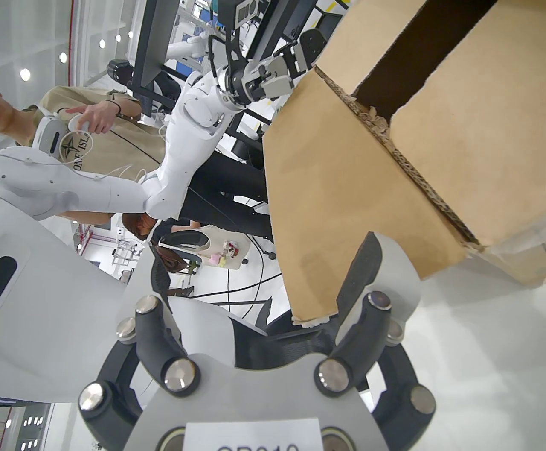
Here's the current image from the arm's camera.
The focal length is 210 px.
[INFO] lens-to-spot at (347, 176) distance (centimetres): 16.9
[INFO] the spot at (322, 360) z-depth (centimetres): 6.2
[INFO] the spot at (232, 171) z-depth (centimetres): 85.4
[INFO] the spot at (472, 171) depth (from camera) (centimetres): 9.8
[INFO] distance between the spot at (347, 176) and the spot at (158, 23) (centimetres): 77.3
[INFO] the spot at (484, 382) range from camera (centimetres): 17.3
[INFO] camera-to-spot at (225, 75) distance (centimetres): 34.8
[INFO] the spot at (158, 23) depth estimate (centimetres): 54.2
